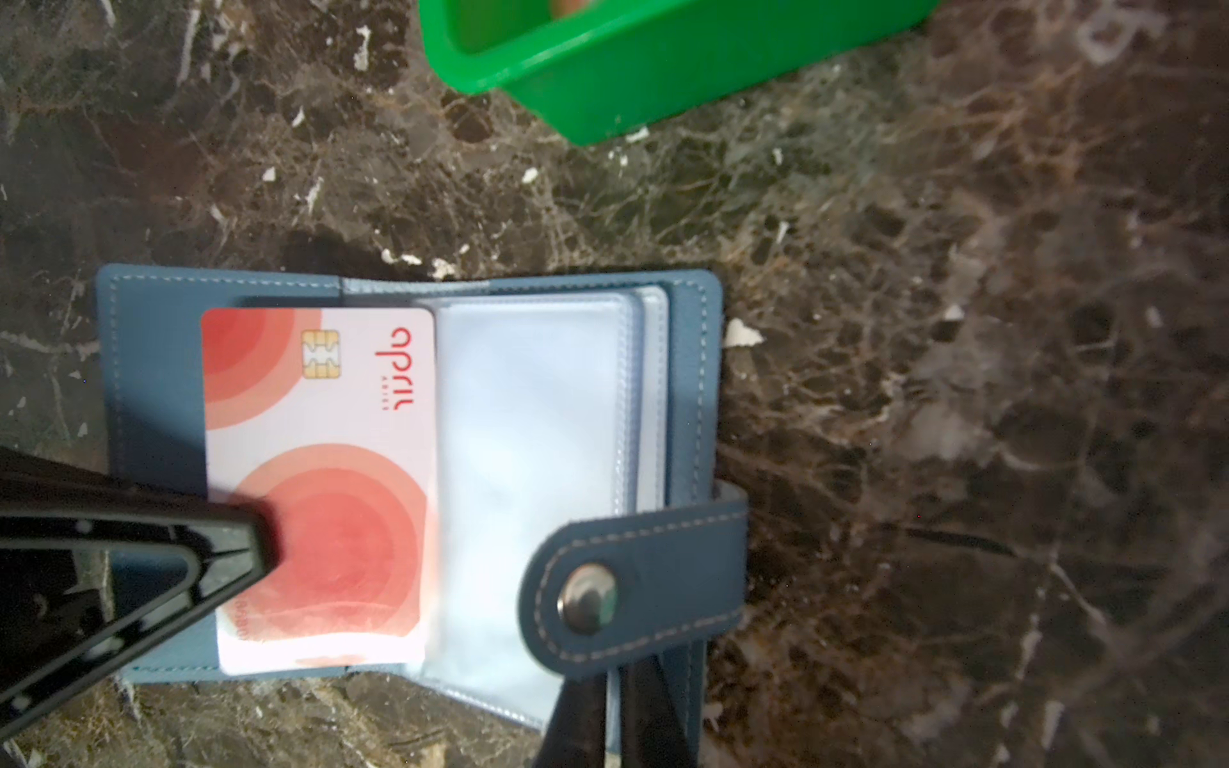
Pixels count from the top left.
**Taking the green tray located at (603, 70) as the fixed target, in which direction, right or left, must the card holder located at (151, 353) travel within the frame?**
Right

**quick one: in the image, would the credit card located at (317, 379) go down or up to get to the green tray located at (603, 70)?**
Up

**right or left: where does the credit card located at (317, 379) have to go to get to the green tray located at (603, 70)?**
Right

**In the image, should the green tray located at (603, 70) move up or down to reach the card holder located at (151, 353)?**
Down

**Is the credit card located at (317, 379) too big across to fit between gripper fingers set to 26 millimetres? True or false?**
True

